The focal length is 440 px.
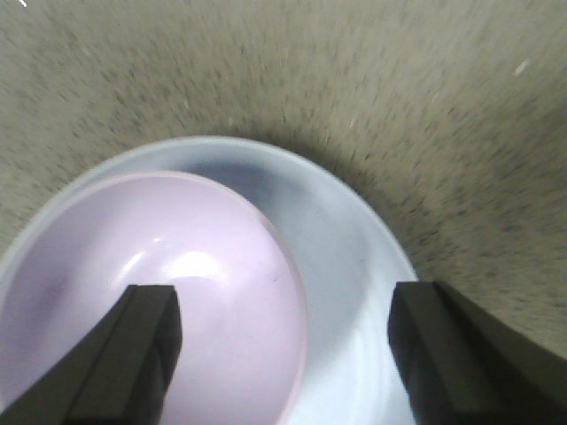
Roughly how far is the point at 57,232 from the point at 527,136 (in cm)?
24.7

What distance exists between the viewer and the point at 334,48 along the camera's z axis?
0.918ft

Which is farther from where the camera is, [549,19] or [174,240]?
[549,19]

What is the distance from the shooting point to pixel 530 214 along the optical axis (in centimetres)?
23.7

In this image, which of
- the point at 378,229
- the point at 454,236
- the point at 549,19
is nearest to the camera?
the point at 378,229

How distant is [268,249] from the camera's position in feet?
0.690

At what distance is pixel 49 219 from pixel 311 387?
14.6cm

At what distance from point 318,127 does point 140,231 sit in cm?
11.9

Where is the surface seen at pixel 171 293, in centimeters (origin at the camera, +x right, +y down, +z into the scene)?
(-2.7, 2.3, 10.4)

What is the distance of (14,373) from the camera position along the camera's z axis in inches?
7.27

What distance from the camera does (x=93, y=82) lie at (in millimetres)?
293

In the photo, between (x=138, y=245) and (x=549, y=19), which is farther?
(x=549, y=19)

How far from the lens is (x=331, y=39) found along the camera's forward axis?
282 mm

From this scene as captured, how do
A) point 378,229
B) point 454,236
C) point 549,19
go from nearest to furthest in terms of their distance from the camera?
point 378,229
point 454,236
point 549,19

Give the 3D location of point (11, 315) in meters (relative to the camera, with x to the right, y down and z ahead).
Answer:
(-0.117, 0.051, 0.191)

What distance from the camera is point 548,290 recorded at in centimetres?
22.6

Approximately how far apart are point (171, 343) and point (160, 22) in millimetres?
257

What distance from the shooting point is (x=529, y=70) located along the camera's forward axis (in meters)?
0.261

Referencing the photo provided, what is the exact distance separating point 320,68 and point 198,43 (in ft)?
0.272

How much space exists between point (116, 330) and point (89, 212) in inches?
4.95

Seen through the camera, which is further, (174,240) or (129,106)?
(129,106)

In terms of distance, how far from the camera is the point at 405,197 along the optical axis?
24.7cm

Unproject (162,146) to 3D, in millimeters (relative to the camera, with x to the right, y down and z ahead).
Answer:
(-68, -28, 244)
